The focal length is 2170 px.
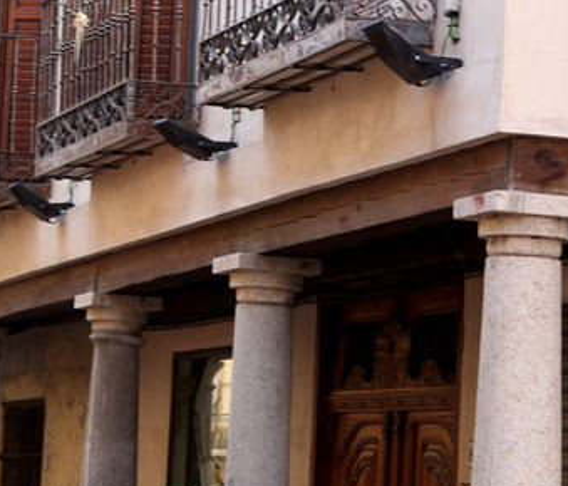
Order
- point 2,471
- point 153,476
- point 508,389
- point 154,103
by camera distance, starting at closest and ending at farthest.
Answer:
1. point 508,389
2. point 154,103
3. point 153,476
4. point 2,471

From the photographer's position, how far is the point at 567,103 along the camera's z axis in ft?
30.6

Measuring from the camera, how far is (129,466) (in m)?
14.8

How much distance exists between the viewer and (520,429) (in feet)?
30.4

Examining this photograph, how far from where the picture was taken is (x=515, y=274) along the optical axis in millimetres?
9387

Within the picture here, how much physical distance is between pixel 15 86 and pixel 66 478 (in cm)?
501

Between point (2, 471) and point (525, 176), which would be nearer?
point (525, 176)

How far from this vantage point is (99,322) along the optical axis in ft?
49.3

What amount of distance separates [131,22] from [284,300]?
212 cm

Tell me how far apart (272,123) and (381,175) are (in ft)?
4.20

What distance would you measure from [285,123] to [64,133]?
3030mm

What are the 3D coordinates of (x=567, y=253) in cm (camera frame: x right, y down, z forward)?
(155, 6, 1192)

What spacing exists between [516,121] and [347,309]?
5.97 metres

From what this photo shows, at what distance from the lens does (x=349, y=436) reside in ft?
49.4

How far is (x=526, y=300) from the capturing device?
9354mm

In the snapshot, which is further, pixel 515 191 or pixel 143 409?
pixel 143 409

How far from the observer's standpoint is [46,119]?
15.1m

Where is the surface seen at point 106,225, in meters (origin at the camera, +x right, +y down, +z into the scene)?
(-1.20, -0.12, 14.70)

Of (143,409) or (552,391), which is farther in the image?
(143,409)

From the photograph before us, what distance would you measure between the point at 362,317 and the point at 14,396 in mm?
7407

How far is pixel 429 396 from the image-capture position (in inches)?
548

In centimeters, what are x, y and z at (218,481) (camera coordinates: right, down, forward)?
(-51, 186, 1704)

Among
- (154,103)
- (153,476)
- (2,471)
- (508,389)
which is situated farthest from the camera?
(2,471)
